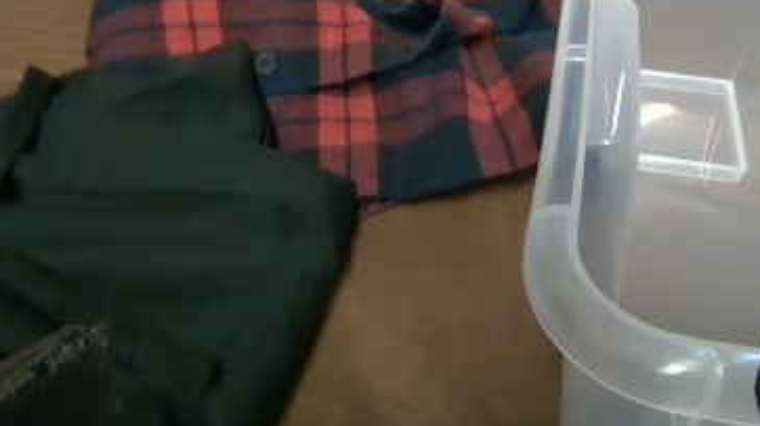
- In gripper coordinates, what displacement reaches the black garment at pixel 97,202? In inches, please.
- Shift 5.0 in left, 2.9 in down and 6.0 in forward.
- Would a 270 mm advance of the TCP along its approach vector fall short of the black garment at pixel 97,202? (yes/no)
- No.
